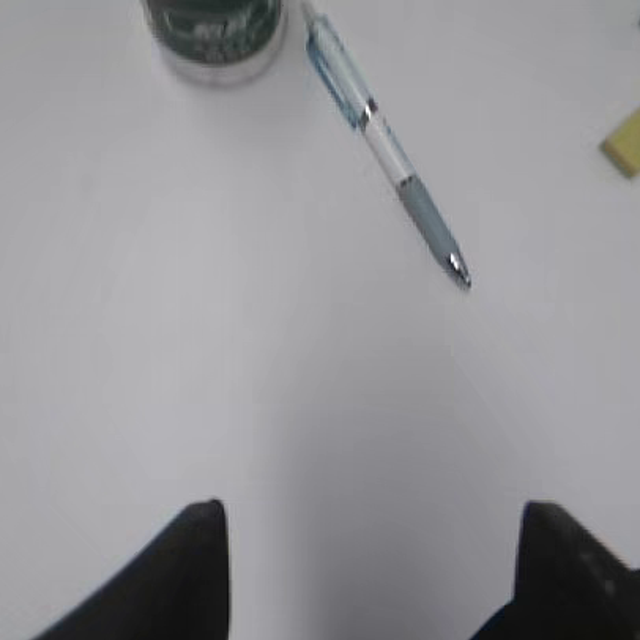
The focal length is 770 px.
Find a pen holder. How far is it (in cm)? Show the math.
Position in the image: (218, 43)
Endpoints: (160, 42), (281, 42)
Size in pixels = 281 - 160 = 121 px
Physical size ~ 5.3 cm
Distance from the camera = focal length * physical size / size in pixels = 770 * 5.3 / 121 = 33.7 cm
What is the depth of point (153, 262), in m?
0.346
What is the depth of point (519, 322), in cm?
35.4
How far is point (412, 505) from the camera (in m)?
0.343
